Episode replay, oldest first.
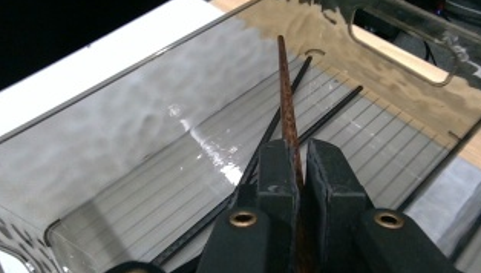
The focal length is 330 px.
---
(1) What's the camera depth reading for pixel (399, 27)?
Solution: 21.7 centimetres
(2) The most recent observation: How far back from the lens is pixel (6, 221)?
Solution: 18.4 centimetres
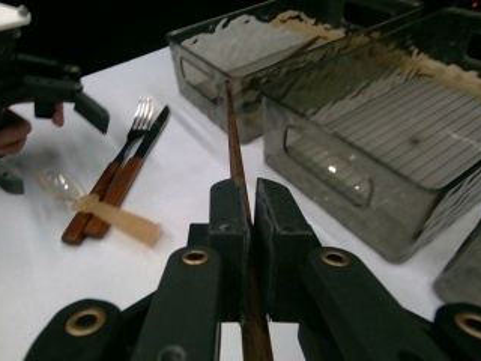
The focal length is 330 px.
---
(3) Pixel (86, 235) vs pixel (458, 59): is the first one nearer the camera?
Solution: yes
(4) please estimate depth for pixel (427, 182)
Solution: 28.9 centimetres
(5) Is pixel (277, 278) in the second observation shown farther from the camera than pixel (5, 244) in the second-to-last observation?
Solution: no
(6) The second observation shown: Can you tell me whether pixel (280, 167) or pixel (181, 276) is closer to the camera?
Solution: pixel (181, 276)
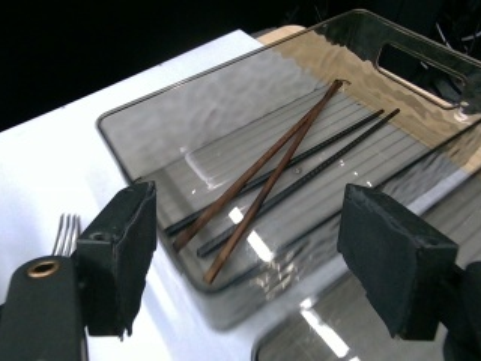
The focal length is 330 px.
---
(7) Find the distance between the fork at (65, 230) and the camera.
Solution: 25.1 centimetres
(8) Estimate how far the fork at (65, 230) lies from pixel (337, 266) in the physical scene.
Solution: 20.9 centimetres
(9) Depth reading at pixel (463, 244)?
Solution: 24.1 centimetres
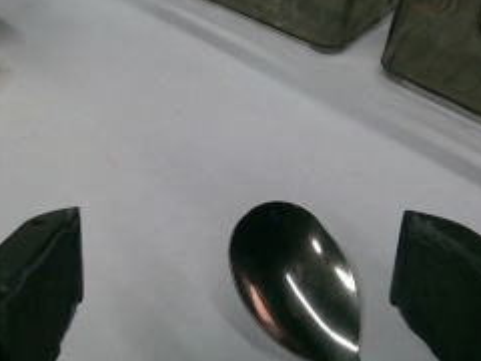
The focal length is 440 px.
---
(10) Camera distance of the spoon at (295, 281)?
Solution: 12.8 centimetres
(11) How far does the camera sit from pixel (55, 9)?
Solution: 26.6 centimetres
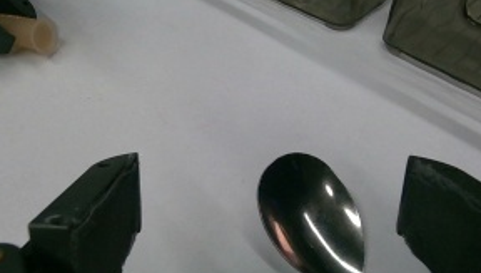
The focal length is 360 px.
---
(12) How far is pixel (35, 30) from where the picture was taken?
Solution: 21.5 centimetres
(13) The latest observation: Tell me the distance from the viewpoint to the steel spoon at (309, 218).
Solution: 12.9 centimetres
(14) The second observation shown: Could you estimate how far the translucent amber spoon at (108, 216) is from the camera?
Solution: 26.2 centimetres
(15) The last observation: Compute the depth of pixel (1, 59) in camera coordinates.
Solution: 23.0 centimetres
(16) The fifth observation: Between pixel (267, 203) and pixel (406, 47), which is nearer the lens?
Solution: pixel (267, 203)
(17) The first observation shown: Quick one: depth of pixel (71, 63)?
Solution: 31.7 centimetres
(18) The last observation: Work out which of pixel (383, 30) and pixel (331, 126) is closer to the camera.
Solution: pixel (331, 126)
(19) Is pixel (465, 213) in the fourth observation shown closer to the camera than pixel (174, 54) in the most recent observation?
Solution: yes
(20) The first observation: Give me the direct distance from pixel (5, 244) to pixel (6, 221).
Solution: 2.4 centimetres
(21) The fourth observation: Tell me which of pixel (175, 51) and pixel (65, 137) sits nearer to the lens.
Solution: pixel (65, 137)
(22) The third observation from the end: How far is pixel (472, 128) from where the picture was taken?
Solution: 21.3 centimetres
